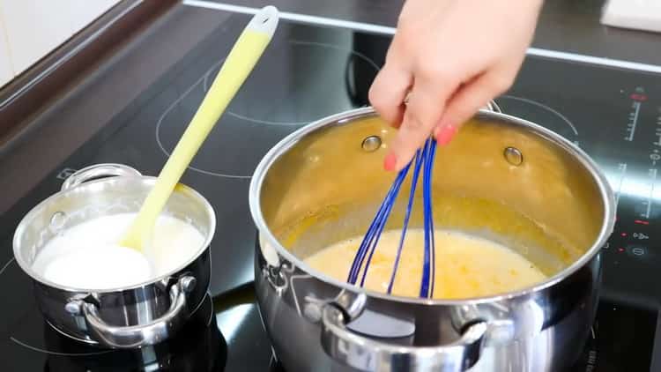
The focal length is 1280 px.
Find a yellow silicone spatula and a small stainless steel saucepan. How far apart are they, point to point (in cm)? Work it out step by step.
Yellow silicone spatula: pixel (204, 121), depth ≈ 81.1 cm
Small stainless steel saucepan: pixel (122, 303), depth ≈ 73.6 cm
Difference in the image plane ≈ 11.6 cm
Depth difference = 81.1 - 73.6 = 7.5 cm
Total distance = √(difference in the image plane² + depth difference²) = √(11.6² + 7.5²) = 13.8 cm
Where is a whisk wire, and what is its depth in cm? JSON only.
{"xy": [384, 214], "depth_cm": 78.6}
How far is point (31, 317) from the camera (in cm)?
80.5
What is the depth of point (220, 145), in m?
0.965
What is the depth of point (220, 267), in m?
0.848
